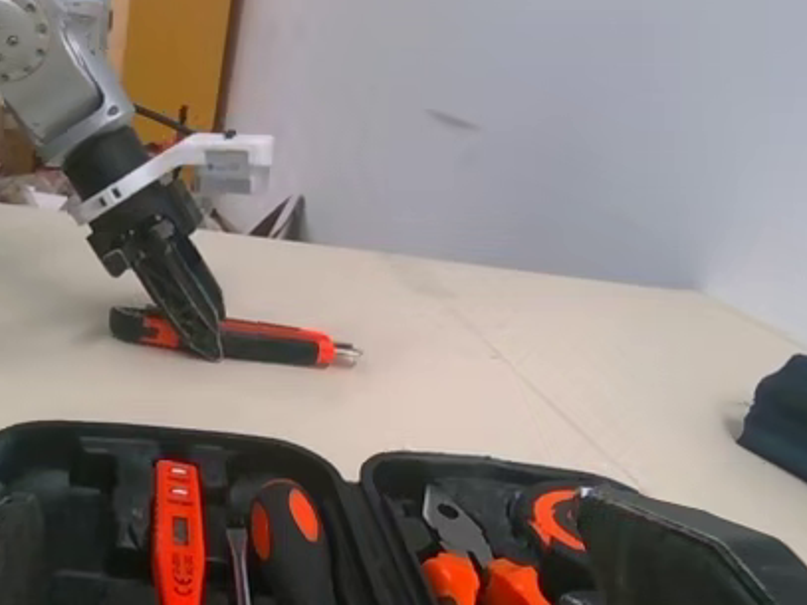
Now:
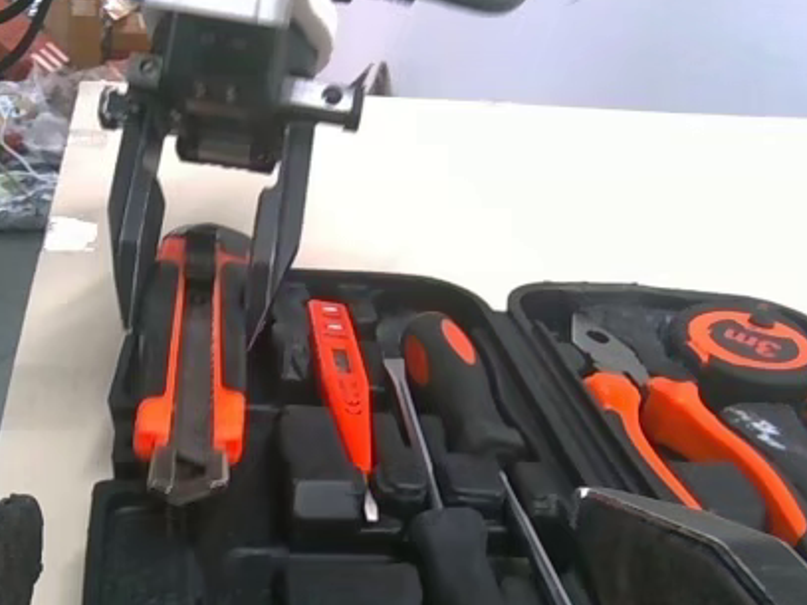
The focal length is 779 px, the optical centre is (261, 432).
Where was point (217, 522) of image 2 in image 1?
out of view
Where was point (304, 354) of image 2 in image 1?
[142, 520]
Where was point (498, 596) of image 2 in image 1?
out of view
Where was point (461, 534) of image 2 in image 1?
out of view
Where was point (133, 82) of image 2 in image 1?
moved
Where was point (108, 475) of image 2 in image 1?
out of view
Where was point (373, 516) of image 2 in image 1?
out of view
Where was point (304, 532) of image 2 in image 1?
out of view
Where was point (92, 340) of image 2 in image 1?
out of view
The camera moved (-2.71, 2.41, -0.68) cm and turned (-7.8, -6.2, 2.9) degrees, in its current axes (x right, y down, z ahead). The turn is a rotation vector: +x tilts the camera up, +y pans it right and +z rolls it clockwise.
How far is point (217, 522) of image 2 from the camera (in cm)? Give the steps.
Same point in image 1: out of view, so can't triangulate
Estimated depth ≈ 22.4 cm
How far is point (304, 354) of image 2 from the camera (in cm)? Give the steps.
Same point in image 1: (142, 520)
Lens distortion: small
With the camera's turn undone = (142, 520) rotated by (7.8, 6.2, -2.9) degrees = (230, 417)
Disparity in x = 230 − 304 = -74 px
Pixels from centre = 230 − 261 = -31 px
Depth = (focal length × move right − pixels from centre × move ahead) / disparity = (779 × (-2.71) − (-31) × (-0.68)) / (-74) = (-2111.09 − 21.08) / (-74) = -2132.17 / (-74) = 28.8 cm
